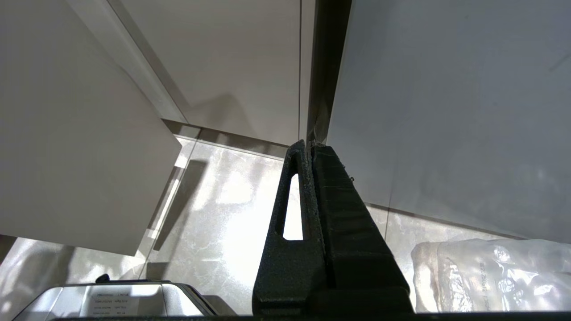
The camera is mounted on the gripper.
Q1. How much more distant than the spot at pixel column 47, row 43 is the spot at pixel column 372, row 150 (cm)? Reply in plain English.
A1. Taking the spot at pixel column 47, row 43 as the reference, the spot at pixel column 372, row 150 is farther away by 13 centimetres.

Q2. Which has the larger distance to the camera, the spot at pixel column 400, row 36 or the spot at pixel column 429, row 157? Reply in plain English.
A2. Measured from the camera, the farther of the spot at pixel column 400, row 36 and the spot at pixel column 429, row 157 is the spot at pixel column 429, row 157.

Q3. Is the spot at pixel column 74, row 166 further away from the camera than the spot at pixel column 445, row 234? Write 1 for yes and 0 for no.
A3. 0

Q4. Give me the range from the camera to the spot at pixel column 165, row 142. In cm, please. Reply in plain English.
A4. Relative to the camera, the spot at pixel column 165, row 142 sits at a depth of 70 centimetres.

